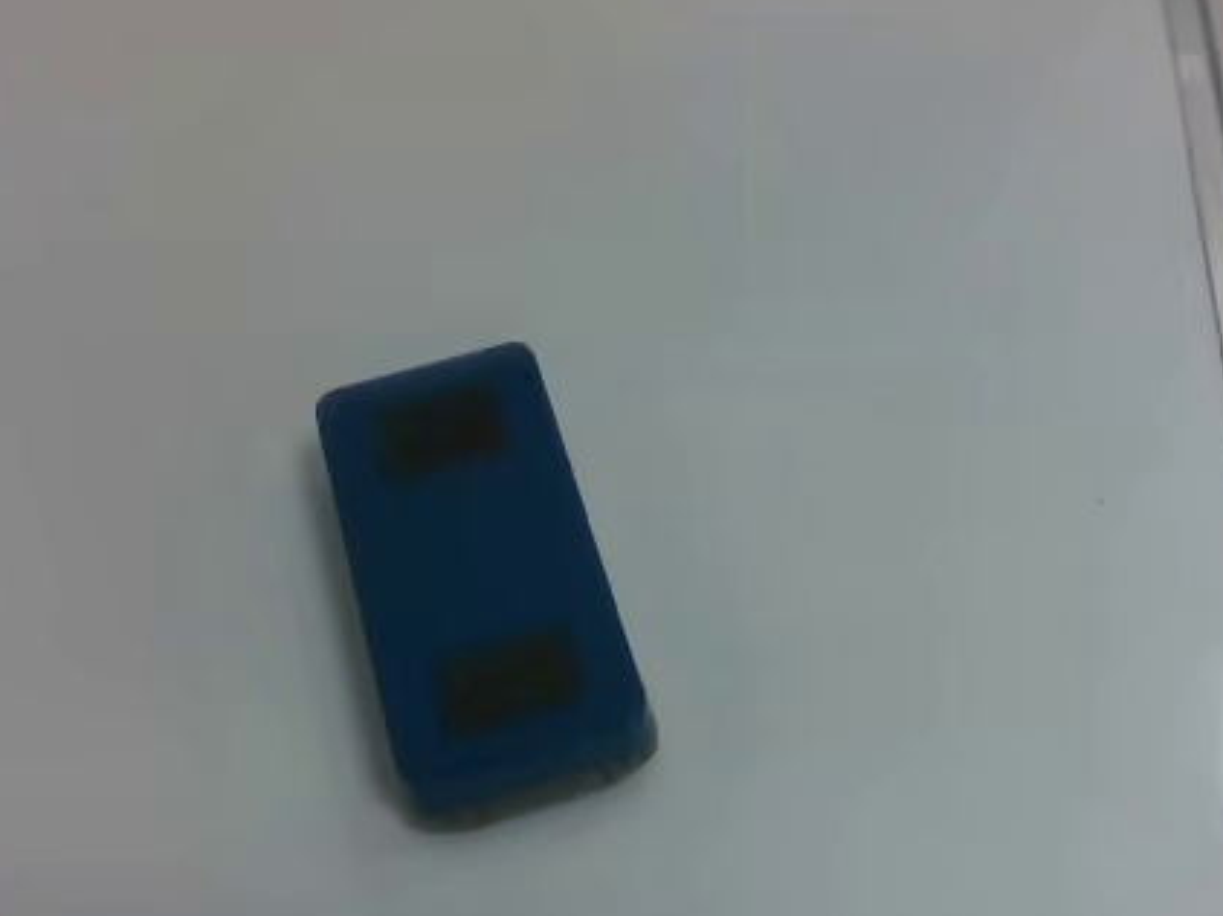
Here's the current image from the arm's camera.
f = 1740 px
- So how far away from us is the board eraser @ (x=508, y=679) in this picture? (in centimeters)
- 37.9 cm.
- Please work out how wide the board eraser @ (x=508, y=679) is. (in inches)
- 2.1 in.
